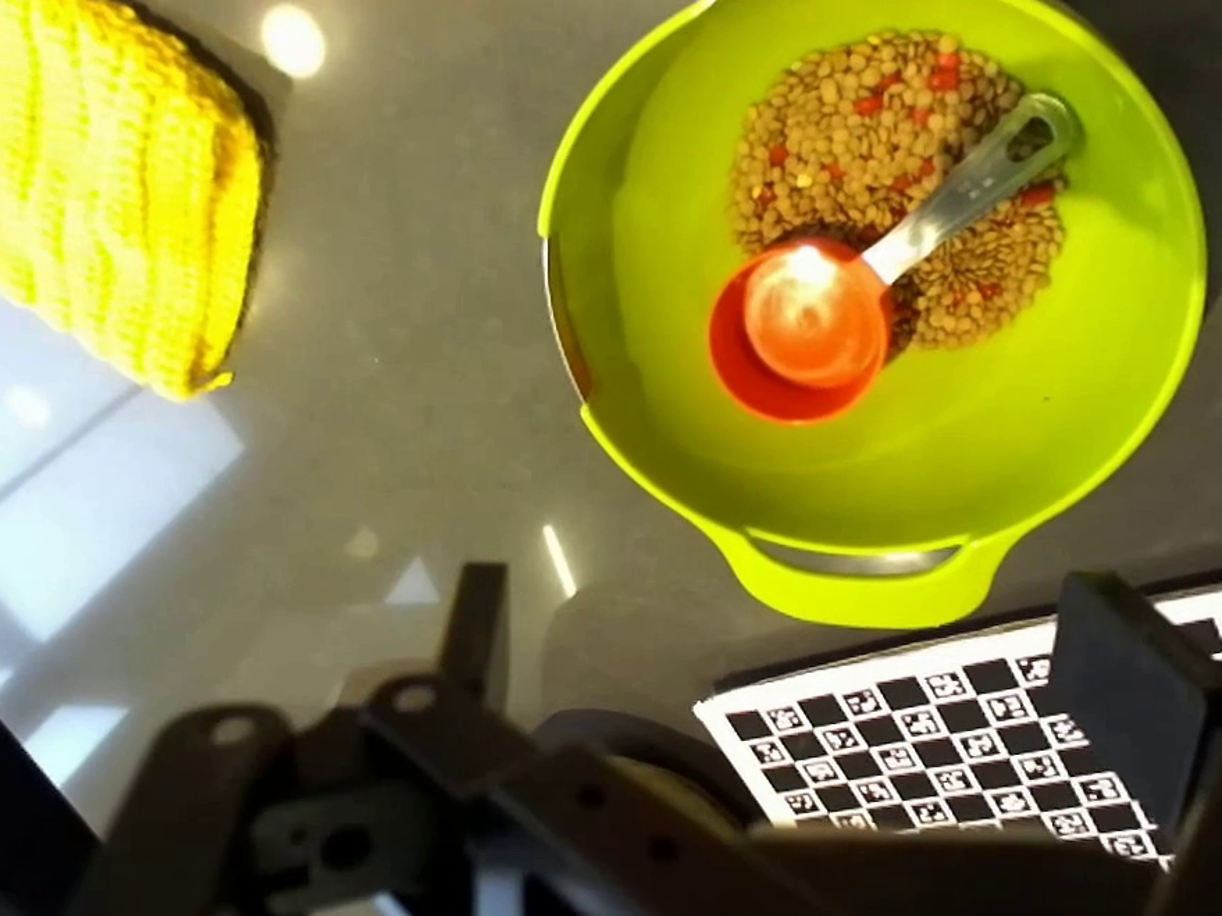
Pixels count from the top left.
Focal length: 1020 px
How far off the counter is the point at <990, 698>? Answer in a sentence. Its height is 0.017 metres.
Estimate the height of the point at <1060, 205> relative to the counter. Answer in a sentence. Its height is 0.020 metres.
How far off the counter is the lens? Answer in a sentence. It's 0.367 metres up.
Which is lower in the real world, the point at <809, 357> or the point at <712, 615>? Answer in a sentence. It's the point at <712, 615>.
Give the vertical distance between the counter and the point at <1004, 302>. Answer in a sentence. It's 0.020 metres up.
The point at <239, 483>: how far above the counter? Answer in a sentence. It's 0.000 metres up.
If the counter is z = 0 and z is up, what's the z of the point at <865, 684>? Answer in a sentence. It's 0.017 metres up.
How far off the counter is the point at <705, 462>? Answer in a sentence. It's 0.064 metres up.
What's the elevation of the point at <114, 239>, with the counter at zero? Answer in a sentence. Its height is 0.026 metres.
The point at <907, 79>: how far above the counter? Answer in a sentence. Its height is 0.020 metres.
